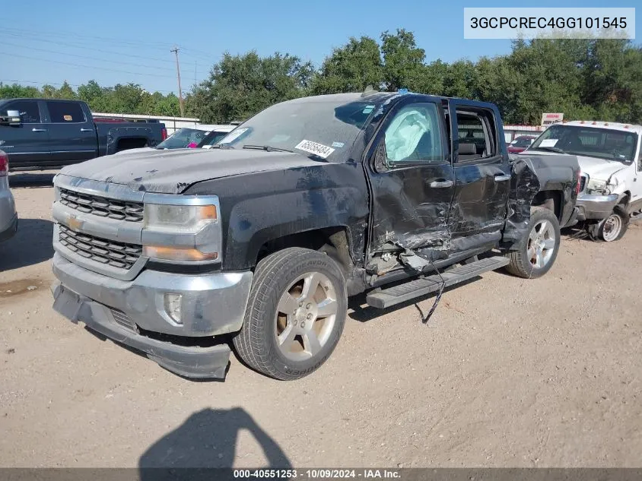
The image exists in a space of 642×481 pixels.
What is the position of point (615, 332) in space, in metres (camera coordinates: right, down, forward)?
(2.62, 0.82, 4.79)

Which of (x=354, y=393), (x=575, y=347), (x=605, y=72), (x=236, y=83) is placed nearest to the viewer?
(x=354, y=393)

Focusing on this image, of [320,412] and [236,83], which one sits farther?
[236,83]

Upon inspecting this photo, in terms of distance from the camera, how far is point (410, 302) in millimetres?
5309

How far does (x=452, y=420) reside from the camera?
3315 mm

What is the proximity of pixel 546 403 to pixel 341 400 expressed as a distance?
1.35 metres

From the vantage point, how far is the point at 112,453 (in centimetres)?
287

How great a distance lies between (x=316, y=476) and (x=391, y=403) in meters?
0.88

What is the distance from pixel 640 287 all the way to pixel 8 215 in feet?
22.5

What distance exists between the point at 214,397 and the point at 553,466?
2029mm

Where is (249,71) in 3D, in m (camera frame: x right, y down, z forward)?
(-5.67, -13.33, 42.50)

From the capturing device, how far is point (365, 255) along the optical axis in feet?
13.2

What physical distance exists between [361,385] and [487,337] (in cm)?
149

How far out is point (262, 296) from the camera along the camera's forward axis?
328cm

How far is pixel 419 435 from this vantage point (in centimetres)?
314

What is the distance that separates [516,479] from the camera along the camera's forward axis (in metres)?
2.80

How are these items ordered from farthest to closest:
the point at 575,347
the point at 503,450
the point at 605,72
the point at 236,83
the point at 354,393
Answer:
the point at 236,83 > the point at 605,72 > the point at 575,347 > the point at 354,393 > the point at 503,450

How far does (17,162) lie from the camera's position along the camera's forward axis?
39.1 ft

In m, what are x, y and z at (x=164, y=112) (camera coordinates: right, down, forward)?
(-18.31, -15.06, 63.08)

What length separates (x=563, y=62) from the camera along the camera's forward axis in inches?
1424

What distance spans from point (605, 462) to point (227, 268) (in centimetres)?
237

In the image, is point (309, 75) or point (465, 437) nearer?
point (465, 437)
